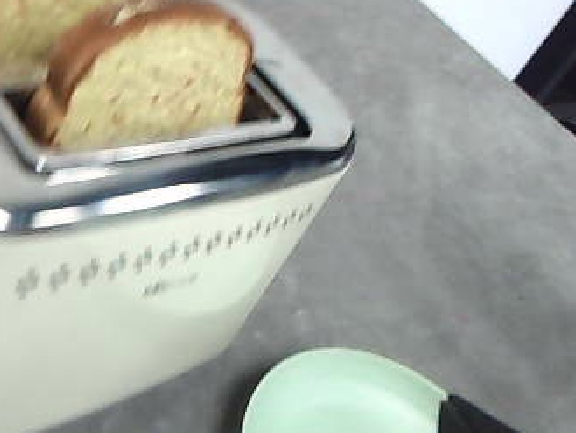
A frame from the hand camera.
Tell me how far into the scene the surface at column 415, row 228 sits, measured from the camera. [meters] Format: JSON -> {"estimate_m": 0.749}
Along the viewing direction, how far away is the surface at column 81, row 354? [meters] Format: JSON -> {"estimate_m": 0.358}
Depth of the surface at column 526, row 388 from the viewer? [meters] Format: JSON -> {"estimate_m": 0.648}
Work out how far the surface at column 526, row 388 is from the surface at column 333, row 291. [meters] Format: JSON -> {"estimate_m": 0.170}
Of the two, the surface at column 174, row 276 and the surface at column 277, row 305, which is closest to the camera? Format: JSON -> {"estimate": "surface at column 174, row 276"}
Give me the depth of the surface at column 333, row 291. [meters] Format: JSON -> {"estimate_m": 0.626}
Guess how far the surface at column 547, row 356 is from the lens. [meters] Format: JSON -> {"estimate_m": 0.695}
